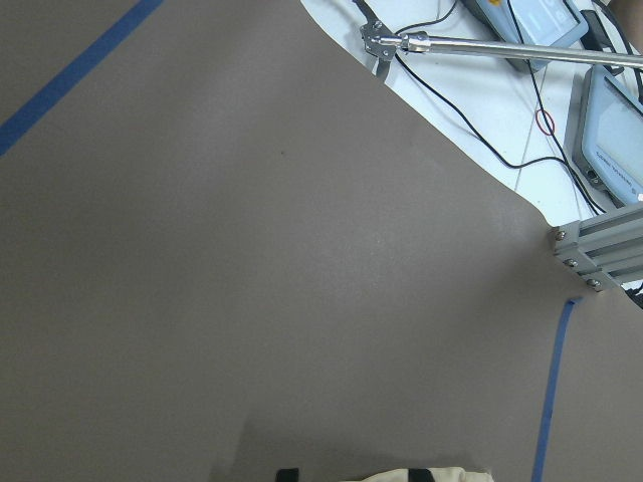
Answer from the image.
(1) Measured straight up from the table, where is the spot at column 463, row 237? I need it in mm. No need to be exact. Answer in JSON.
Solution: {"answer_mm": 0}
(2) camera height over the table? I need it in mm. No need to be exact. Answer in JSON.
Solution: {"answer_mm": 254}
